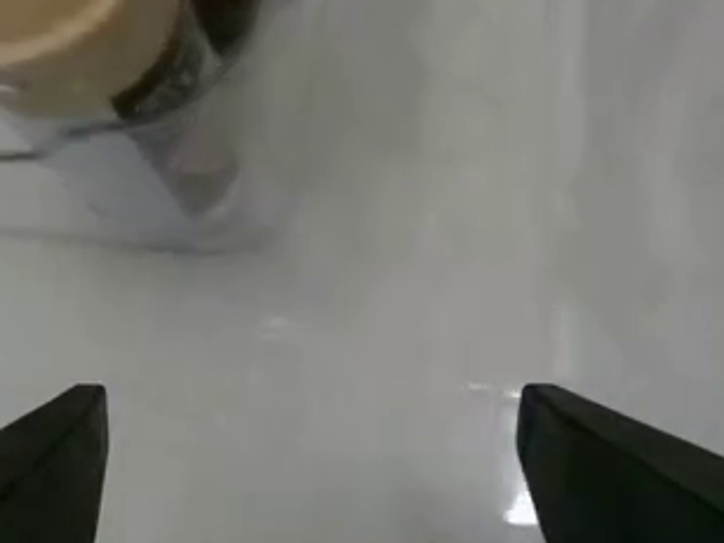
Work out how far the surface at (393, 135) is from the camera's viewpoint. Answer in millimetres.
268 millimetres from the camera.

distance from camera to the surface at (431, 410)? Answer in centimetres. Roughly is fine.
About 24 centimetres.

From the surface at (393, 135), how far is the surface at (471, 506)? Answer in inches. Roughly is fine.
Best guess: 5 inches.

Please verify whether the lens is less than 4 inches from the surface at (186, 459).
no

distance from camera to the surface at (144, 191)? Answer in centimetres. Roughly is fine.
I'd say 22 centimetres.

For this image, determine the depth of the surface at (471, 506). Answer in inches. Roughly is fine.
Approximately 9 inches.

